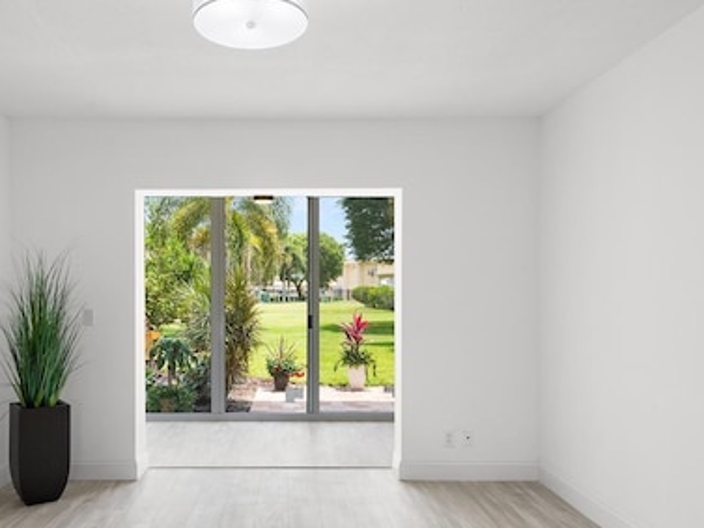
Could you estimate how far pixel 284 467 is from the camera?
5324 mm

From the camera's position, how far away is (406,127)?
17.0 ft

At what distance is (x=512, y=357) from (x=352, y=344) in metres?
2.61

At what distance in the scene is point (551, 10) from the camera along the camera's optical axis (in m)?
3.34

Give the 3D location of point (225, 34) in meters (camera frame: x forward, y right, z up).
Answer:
(2.71, -0.50, 0.89)

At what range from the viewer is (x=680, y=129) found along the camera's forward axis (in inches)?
139

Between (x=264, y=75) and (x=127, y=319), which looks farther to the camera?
(x=127, y=319)

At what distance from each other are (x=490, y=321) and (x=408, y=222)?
0.93m

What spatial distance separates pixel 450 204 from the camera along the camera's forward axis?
5193 mm

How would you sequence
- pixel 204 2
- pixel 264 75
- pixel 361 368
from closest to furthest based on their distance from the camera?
pixel 204 2 → pixel 264 75 → pixel 361 368

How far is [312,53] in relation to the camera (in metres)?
3.73

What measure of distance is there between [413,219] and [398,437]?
1.61 m

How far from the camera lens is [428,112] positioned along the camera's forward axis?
5032 mm

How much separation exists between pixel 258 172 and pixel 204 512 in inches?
93.8

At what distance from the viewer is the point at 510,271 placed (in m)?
5.22

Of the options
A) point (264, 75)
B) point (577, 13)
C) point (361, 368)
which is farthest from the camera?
point (361, 368)

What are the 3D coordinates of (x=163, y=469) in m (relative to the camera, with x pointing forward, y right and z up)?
(5.17, -1.45, -1.59)

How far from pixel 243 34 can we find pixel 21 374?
2652 mm

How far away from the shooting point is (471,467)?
16.7ft

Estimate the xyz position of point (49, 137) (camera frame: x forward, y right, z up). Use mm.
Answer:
(4865, -2185, 922)

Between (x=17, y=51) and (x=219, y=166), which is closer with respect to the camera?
(x=17, y=51)

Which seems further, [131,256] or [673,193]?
[131,256]

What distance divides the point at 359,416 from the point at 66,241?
148 inches
